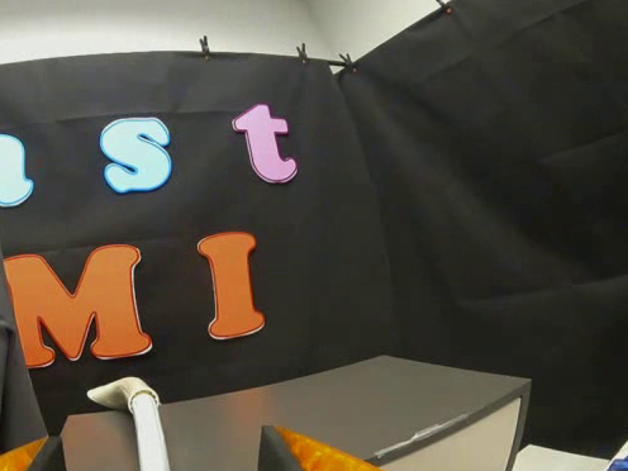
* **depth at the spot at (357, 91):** 5 feet
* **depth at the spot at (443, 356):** 4 feet
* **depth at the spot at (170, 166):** 4 feet
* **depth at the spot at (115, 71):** 4 feet
